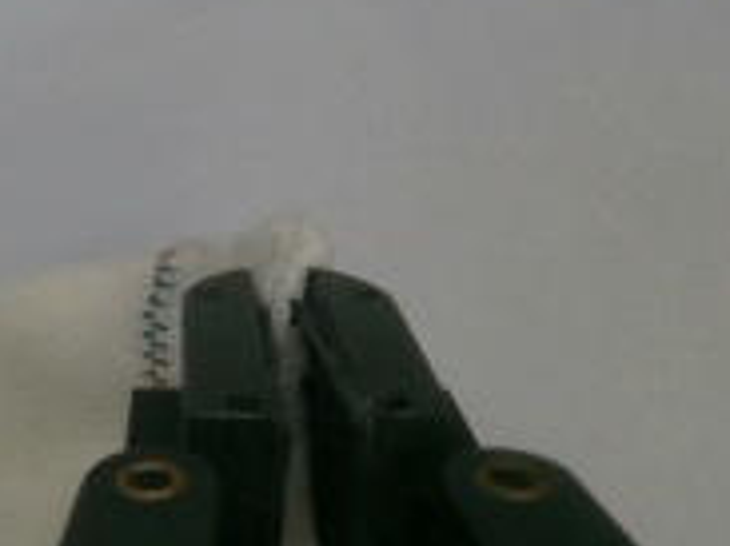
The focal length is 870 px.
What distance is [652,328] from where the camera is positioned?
0.206 metres

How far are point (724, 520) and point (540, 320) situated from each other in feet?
0.169

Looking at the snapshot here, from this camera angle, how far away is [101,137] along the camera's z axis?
19.1cm

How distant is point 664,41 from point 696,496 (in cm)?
13.6

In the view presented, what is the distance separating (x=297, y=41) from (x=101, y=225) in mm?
78

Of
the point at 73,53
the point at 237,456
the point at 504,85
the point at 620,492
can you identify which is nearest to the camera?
the point at 237,456

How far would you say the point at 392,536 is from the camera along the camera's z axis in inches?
2.93

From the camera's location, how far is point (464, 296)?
0.641 ft

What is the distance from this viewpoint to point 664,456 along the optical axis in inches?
7.41

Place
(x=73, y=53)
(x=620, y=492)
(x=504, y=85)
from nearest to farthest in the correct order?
(x=620, y=492) < (x=73, y=53) < (x=504, y=85)

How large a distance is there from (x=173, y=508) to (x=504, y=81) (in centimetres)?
19.3

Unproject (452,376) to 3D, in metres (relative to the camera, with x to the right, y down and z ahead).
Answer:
(0.017, 0.021, 0.184)

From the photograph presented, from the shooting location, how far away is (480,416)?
7.10 inches

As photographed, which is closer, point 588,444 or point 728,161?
point 588,444

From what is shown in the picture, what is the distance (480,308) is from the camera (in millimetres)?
195

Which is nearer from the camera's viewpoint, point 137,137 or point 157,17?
point 137,137

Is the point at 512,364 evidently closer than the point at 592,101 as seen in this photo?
Yes

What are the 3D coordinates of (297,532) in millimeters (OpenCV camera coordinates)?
(-7, 26, 85)

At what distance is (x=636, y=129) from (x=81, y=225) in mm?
145

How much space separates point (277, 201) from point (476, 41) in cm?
8.2

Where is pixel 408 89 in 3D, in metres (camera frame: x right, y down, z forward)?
(0.010, -0.046, 0.226)

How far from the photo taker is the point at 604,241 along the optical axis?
0.710 feet

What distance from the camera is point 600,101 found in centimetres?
24.3
